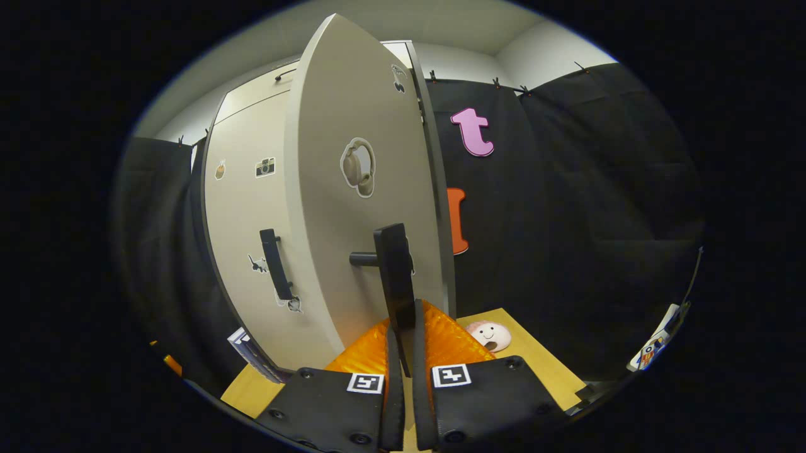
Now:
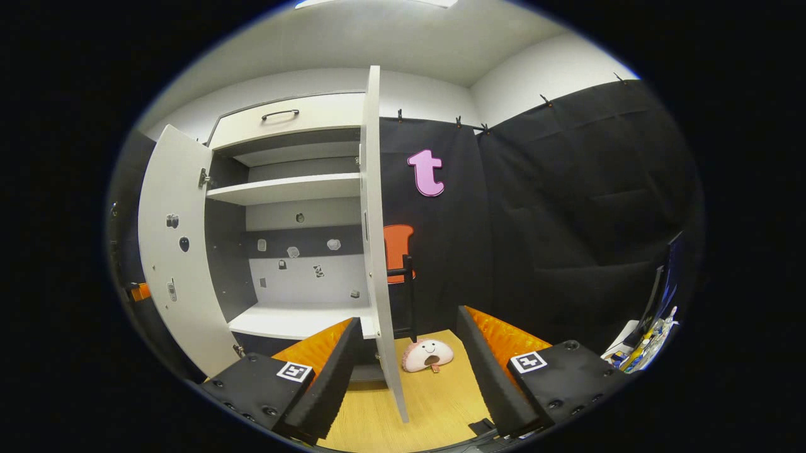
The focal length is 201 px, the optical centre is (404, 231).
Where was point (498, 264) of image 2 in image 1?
[554, 234]
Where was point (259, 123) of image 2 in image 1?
[272, 84]
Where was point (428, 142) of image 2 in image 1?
[469, 101]
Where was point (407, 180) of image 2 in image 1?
[454, 139]
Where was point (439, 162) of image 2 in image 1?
[485, 121]
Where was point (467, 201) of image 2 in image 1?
[520, 163]
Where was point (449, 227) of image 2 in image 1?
[504, 191]
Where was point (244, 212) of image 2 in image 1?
hidden
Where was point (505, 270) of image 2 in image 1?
[562, 241]
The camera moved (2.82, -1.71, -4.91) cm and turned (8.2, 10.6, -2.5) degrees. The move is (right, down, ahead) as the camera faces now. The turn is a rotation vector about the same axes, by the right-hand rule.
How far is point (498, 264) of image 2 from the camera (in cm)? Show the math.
In image 1: (554, 234)
Lens distortion: too large to triangulate
Depth by eye ≈ 46.2 cm
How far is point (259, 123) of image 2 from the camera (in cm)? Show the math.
In image 1: (272, 84)
Lens distortion: too large to triangulate
Depth by eye ≈ 16.5 cm
